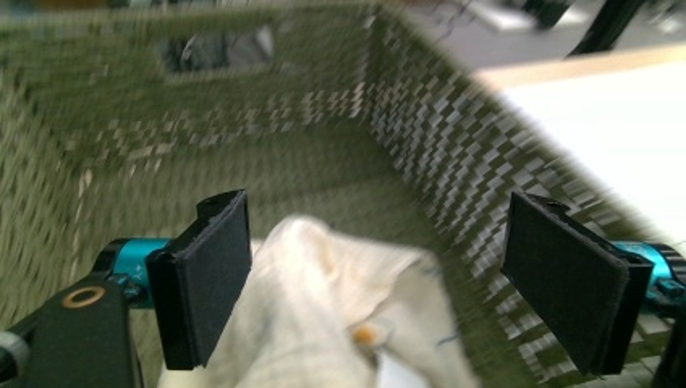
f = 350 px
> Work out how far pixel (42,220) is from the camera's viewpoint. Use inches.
About 8.1 in from the camera.
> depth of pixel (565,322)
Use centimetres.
Approximately 7.8 cm.
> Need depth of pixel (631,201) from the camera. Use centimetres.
Pixel (631,201) sits about 31.6 cm away.
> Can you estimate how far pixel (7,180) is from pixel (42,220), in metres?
That's roughly 0.036 m.
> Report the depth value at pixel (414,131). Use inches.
Pixel (414,131) sits about 10.5 in away.
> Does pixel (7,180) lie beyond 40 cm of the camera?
No
